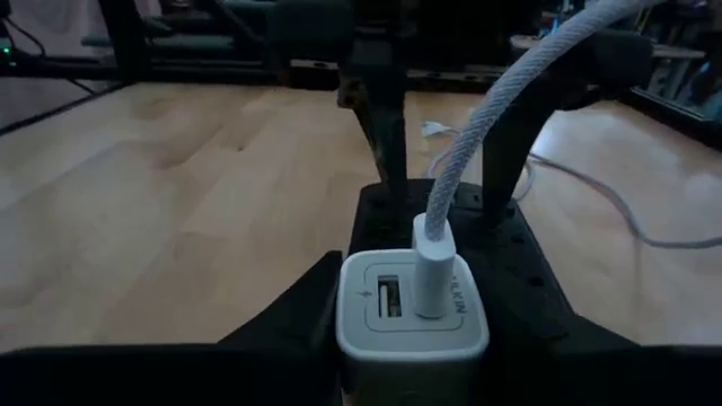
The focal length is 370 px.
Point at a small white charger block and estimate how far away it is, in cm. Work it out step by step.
Position in the image: (412, 353)
Edge pixels: (336, 328), (486, 326)
Size in the image = √((486 − 336)² + (328 − 326)²) = 150 px
True size ≈ 3.0 cm
Depth = focal length × true size / size in the image = 370 × 3.0 / 150 = 7.4 cm
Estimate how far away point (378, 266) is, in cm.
8.5
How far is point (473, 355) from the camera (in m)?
0.068
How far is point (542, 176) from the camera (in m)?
0.263
